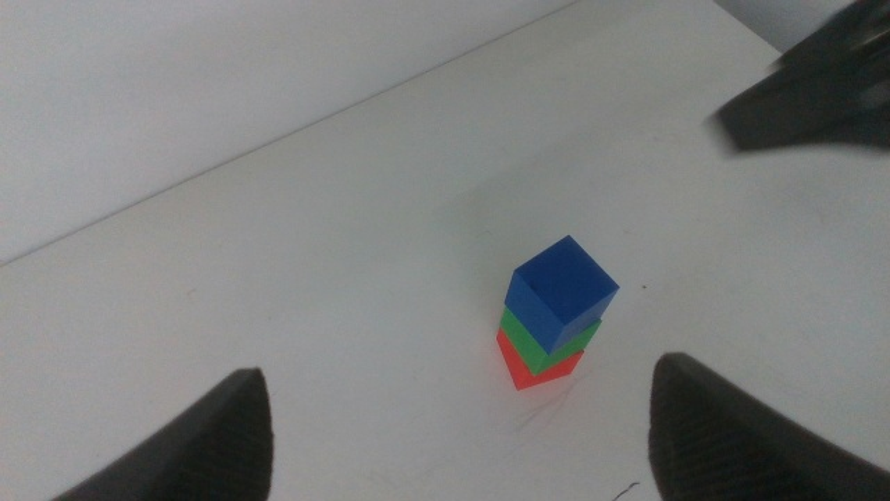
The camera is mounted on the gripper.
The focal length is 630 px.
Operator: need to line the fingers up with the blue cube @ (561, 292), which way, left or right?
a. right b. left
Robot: a. right
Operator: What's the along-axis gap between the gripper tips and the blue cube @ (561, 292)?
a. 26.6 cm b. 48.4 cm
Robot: a. 26.6 cm
